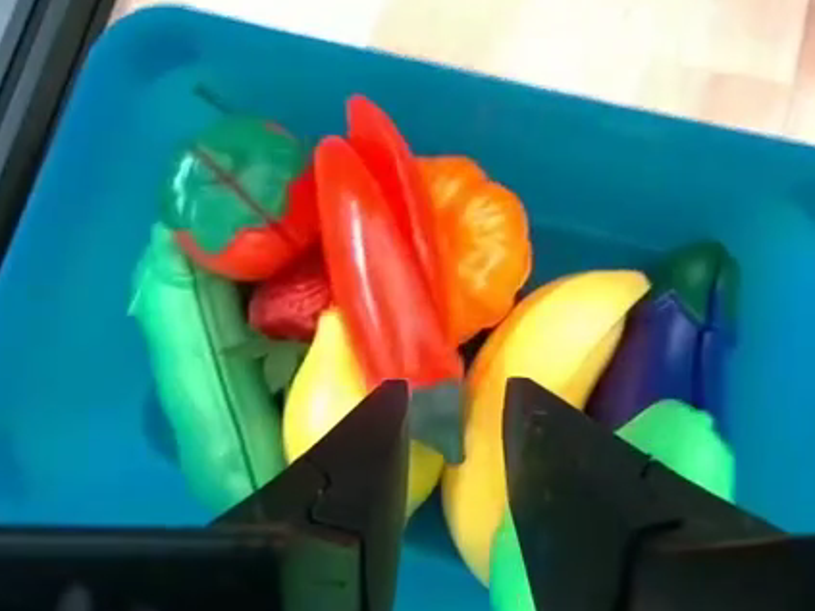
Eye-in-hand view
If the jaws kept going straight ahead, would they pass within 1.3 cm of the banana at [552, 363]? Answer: no
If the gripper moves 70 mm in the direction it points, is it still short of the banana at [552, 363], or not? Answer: no
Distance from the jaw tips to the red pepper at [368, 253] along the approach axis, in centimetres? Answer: 3.3
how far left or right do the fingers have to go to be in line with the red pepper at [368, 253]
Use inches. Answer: 0.7 left
